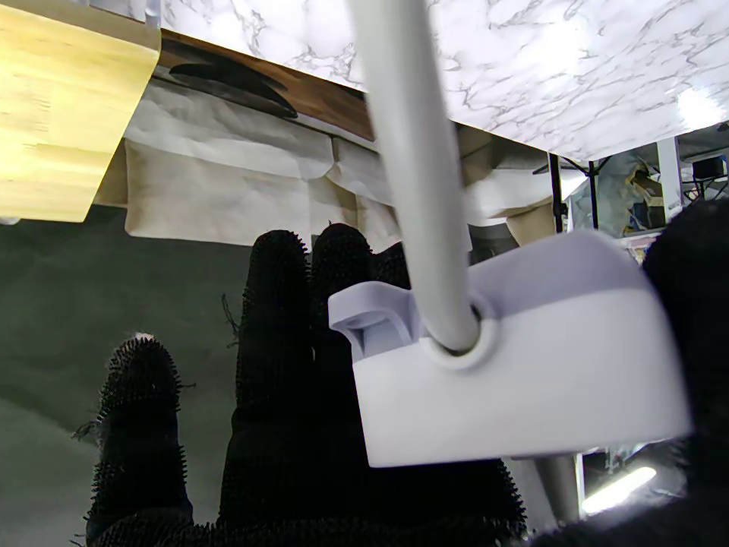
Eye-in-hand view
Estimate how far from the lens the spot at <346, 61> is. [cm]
45.1 cm.
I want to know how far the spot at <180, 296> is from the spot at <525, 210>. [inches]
43.7 in.
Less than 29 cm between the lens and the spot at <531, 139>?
Nope.
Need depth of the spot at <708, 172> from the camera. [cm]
282.8 cm.
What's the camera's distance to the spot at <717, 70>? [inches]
20.0 in.
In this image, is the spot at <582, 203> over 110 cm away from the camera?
Yep.
